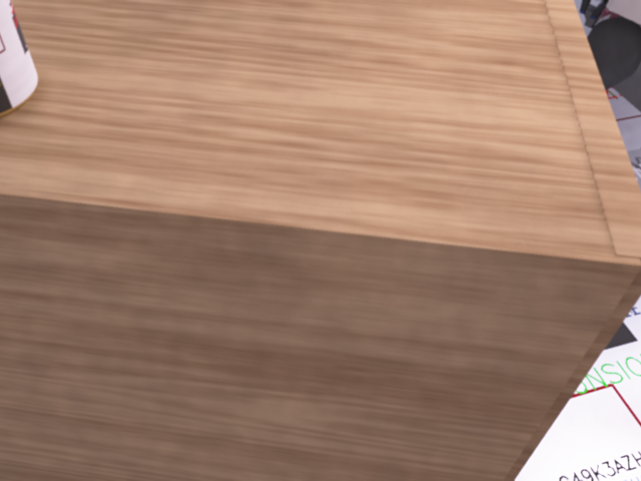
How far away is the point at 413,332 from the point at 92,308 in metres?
0.149

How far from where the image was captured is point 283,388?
313 mm

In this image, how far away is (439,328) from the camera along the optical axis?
0.259 m

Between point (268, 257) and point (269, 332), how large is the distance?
0.172 feet

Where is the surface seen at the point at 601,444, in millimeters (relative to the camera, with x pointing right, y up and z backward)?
(241, -175, -524)

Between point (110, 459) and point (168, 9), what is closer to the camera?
point (168, 9)

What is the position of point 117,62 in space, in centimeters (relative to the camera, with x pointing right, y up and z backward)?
(-10.1, 8.9, -29.9)

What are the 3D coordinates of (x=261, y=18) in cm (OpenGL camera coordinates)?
(-3.3, 12.3, -33.4)

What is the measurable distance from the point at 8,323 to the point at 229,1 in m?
0.213

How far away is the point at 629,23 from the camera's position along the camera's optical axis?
0.787 m

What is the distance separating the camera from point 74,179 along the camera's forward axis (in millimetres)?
238

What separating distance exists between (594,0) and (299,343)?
1.744 meters

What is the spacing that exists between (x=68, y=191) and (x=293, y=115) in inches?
4.01

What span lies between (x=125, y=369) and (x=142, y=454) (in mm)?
112

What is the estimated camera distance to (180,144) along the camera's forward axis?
256 mm

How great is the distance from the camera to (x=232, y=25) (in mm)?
327

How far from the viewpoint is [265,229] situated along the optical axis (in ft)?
0.747

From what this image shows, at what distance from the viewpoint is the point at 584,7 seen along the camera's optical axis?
0.800 m

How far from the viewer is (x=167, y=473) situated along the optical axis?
421mm
